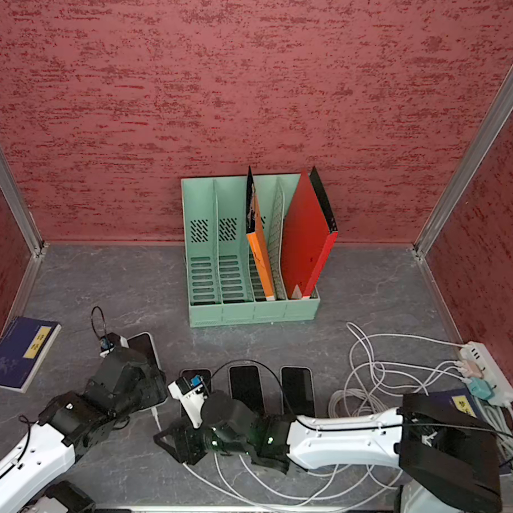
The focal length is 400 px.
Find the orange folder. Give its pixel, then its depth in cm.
(254, 231), 82.9 cm
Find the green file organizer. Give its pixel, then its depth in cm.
(225, 288), 112.8 cm
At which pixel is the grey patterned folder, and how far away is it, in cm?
(278, 201), 104.9 cm
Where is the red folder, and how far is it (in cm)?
(307, 254), 91.4 cm
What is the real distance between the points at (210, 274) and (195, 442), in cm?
54.9
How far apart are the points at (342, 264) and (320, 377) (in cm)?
38.9
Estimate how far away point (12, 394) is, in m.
0.932
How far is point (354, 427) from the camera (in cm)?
52.7
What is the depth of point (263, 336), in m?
1.036
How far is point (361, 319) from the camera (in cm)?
106.8
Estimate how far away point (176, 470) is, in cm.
82.4
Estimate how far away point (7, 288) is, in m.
1.115
